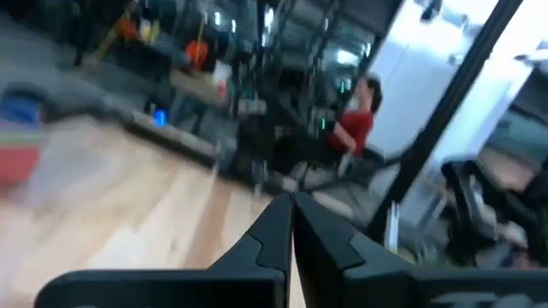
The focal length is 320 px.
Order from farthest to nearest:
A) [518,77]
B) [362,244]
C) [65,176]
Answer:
[518,77] > [65,176] > [362,244]

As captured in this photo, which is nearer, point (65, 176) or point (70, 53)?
point (65, 176)

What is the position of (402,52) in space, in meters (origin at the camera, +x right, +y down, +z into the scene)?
(1.486, -1.180, 3.710)

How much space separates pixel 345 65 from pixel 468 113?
1.47 metres

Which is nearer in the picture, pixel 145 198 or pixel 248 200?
pixel 145 198

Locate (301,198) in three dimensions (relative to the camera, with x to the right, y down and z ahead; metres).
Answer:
(0.009, 0.014, 0.100)

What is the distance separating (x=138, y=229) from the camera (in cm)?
40.7

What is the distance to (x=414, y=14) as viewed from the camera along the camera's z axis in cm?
361.4

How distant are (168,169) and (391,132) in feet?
11.97

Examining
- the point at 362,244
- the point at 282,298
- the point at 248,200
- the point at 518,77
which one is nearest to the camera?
the point at 282,298

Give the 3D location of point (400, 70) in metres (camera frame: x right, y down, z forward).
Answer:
(1.480, -0.975, 3.757)

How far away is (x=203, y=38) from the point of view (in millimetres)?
3581

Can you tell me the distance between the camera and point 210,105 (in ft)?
11.81

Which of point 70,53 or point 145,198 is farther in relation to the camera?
point 70,53

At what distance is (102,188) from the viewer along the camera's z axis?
455 millimetres

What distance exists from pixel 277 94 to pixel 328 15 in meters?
3.47

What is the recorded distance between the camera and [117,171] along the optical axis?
519 mm

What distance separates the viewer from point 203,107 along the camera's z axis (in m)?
3.61

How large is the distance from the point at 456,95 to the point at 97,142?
2.400 ft

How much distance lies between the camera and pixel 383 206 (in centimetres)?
75.9

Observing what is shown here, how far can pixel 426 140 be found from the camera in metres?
0.71

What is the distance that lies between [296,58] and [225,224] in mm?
310

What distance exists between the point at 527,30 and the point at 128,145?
390.6cm
